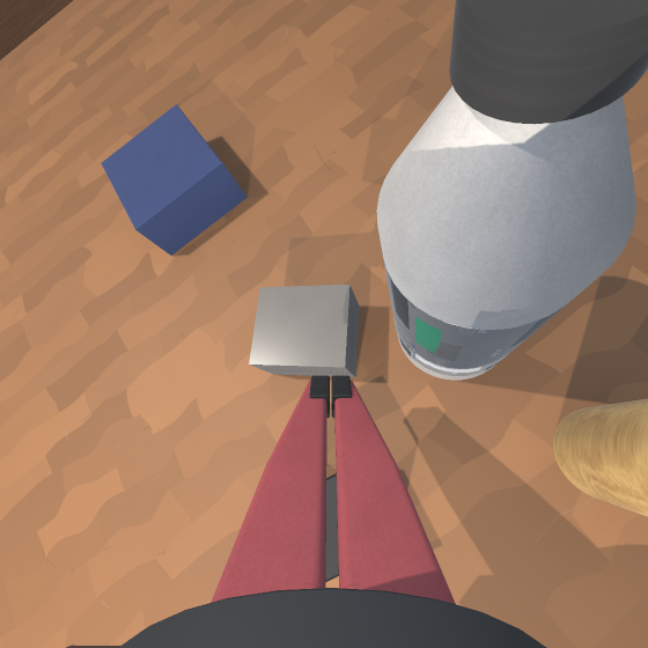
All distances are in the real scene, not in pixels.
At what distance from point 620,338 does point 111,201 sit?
40.2 centimetres

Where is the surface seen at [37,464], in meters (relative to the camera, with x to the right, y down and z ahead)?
(-0.211, 0.104, 0.246)

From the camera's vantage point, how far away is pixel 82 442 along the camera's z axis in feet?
0.794

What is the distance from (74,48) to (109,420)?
0.485 m

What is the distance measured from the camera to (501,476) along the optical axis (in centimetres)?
17.2

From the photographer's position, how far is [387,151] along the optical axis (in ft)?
0.827

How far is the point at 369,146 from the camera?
10.14 inches

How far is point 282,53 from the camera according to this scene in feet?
1.040

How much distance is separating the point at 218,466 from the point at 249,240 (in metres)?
0.163

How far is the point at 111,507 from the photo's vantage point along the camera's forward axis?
0.221 meters

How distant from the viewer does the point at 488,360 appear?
0.143 meters

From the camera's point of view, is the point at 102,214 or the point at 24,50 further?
the point at 24,50

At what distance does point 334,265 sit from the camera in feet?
0.767

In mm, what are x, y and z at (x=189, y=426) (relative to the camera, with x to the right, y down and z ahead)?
(-91, 69, 225)

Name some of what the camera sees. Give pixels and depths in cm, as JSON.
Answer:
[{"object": "bottle", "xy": [513, 178], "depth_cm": 6.2}, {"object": "box", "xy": [171, 182], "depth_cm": 24.3}, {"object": "block", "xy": [306, 330], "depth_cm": 18.6}]

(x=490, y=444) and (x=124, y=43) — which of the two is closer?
(x=490, y=444)

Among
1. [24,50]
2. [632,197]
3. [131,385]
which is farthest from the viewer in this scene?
[24,50]

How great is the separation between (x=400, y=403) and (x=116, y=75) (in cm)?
47.0
